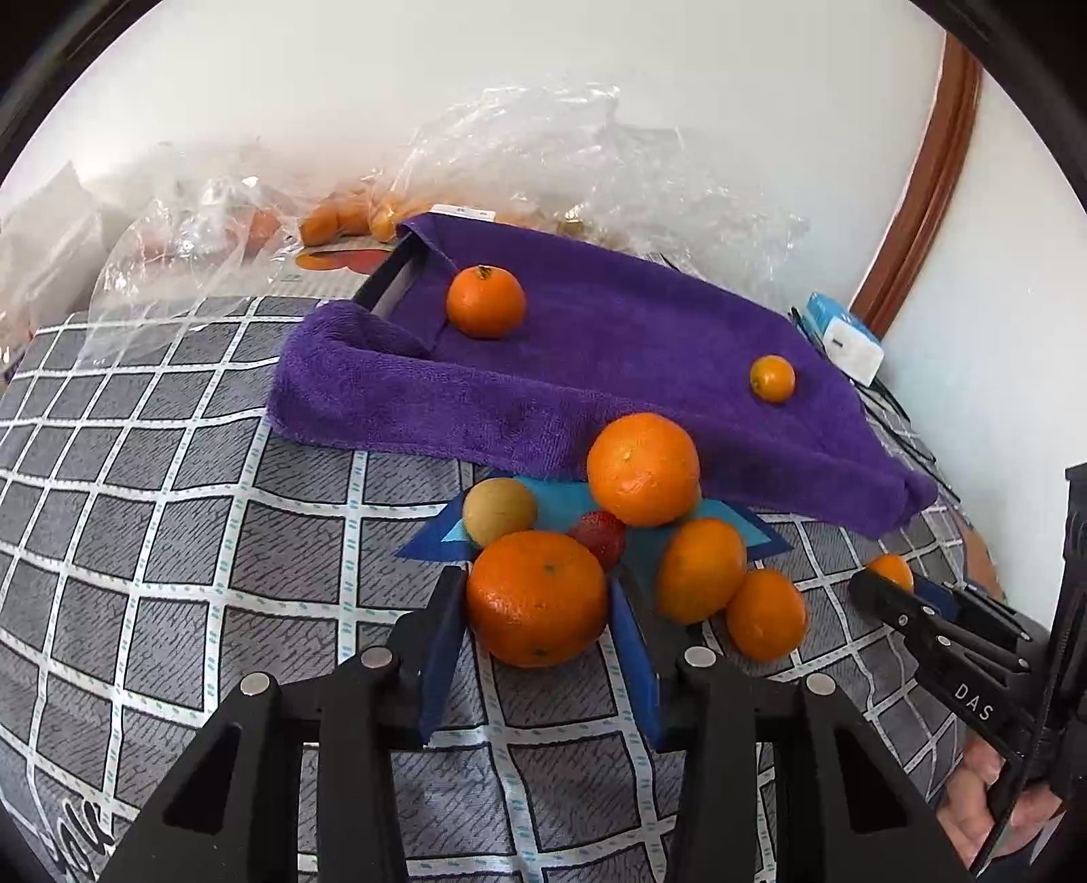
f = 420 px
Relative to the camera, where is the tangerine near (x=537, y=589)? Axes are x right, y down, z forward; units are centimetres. [0.0, 2.9, 10.0]
